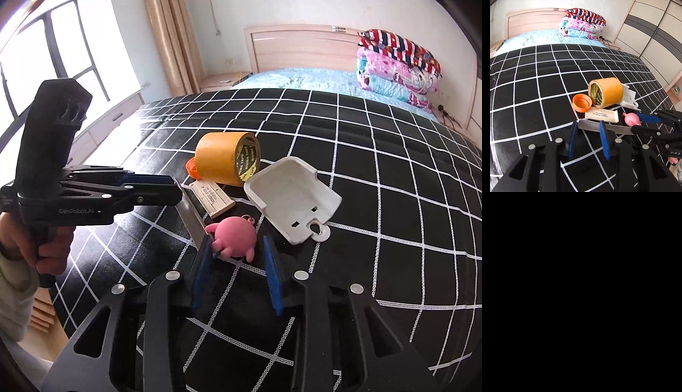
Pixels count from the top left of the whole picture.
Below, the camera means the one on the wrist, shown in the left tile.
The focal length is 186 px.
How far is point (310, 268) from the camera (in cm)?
11.0
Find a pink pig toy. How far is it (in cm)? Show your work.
Location: (238, 235)
Endpoints: (230, 216), (232, 258)
Size in the image = √((232 − 230)² + (258 − 216)²) = 42 px
Physical size ≈ 2.7 cm
Distance from the camera = focal length × physical size / size in the image = 186 × 2.7 / 42 = 12.0 cm
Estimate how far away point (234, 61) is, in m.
1.59
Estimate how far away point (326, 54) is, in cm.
114.0
